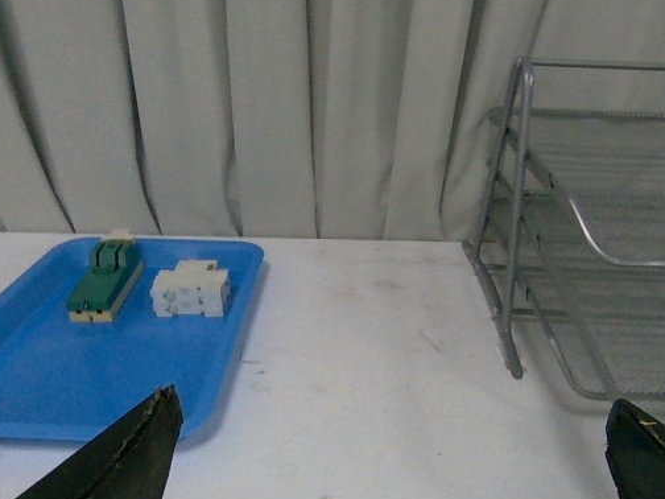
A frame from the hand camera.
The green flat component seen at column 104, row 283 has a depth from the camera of 59.0 centimetres.
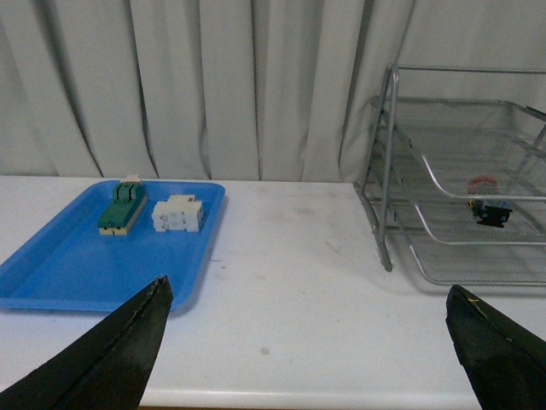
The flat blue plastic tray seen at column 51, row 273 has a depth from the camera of 49.5 centimetres.
